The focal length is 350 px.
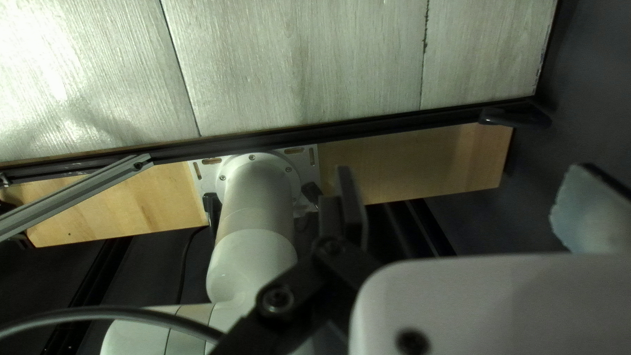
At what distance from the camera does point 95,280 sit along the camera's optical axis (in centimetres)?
87.9

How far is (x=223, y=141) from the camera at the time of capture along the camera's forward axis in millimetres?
489

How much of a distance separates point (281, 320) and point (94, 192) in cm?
43.1

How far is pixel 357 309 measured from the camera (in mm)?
78

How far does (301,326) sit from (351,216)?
0.036m

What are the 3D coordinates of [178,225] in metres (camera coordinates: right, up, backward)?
(-0.217, -0.082, -0.575)

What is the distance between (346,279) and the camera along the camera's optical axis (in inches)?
3.84

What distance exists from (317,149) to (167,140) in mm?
208

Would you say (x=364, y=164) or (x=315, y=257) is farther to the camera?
(x=364, y=164)

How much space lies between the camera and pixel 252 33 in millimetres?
420

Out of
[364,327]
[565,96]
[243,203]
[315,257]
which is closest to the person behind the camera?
[364,327]

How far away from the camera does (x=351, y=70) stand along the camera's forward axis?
45.4 cm

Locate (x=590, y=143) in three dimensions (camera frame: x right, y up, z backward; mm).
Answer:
(337, 39, -429)

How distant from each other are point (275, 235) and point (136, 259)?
69.8 cm

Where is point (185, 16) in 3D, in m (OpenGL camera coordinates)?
(-0.145, 0.182, -0.404)

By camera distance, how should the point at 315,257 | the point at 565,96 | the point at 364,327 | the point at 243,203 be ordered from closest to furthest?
1. the point at 364,327
2. the point at 315,257
3. the point at 243,203
4. the point at 565,96

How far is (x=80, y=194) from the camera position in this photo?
42.7 cm

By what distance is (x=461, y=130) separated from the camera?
1.676ft

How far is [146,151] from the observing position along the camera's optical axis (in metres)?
0.485

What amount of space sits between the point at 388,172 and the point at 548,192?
22.4 cm

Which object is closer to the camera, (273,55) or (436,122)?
(273,55)

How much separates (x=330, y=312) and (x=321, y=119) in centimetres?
39.7

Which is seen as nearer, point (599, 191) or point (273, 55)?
point (599, 191)
